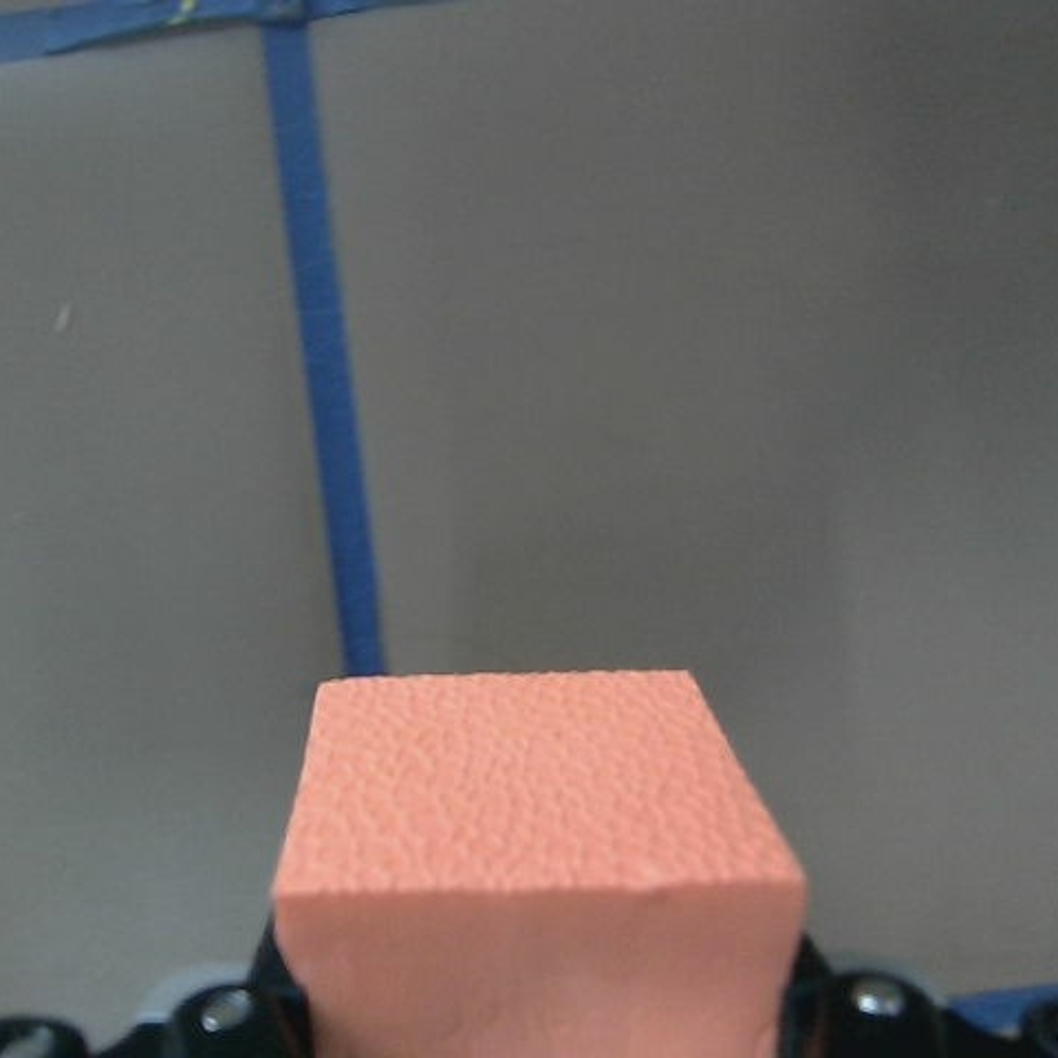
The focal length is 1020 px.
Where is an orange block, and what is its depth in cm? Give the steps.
Pixel: (536, 865)
Endpoints: (281, 865), (796, 865)
Size in pixels = 796 − 281 = 515 px
True size ≈ 6.0 cm
Depth = focal length × true size ÷ size in pixels = 1020 × 6.0 ÷ 515 = 11.9 cm
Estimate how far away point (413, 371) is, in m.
0.213
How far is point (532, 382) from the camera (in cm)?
21.3
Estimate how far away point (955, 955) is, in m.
0.226
